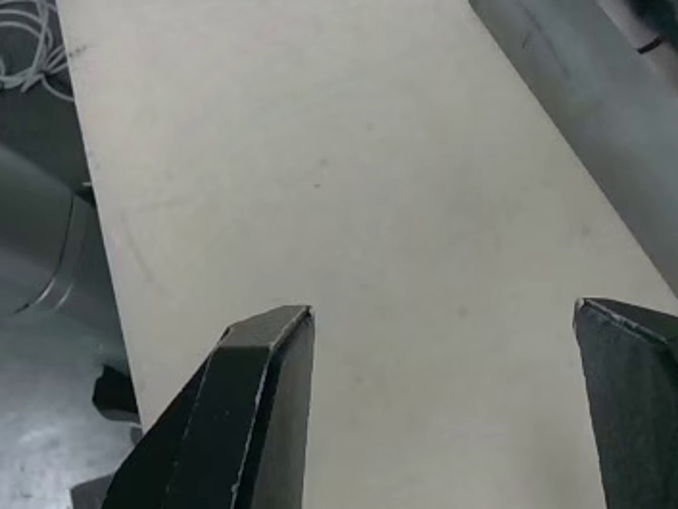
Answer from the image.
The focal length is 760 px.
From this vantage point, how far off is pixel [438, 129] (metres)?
0.213 metres
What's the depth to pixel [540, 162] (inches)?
8.2 inches
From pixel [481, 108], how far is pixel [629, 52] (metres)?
0.042 metres
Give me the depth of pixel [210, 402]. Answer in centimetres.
7.3 centimetres
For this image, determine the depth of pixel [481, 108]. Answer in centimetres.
21.5 centimetres
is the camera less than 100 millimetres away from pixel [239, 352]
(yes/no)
Yes
